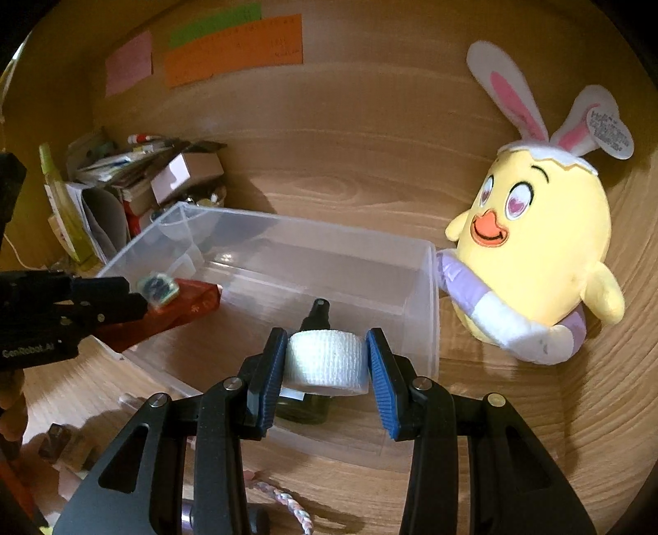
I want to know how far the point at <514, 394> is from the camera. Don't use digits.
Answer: sixteen centimetres
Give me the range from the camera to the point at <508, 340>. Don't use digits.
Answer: twelve centimetres
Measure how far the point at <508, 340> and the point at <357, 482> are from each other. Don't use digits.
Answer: thirteen centimetres
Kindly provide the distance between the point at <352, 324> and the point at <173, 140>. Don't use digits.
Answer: thirty-four centimetres
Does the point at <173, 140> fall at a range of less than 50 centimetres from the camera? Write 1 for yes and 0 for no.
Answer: 1
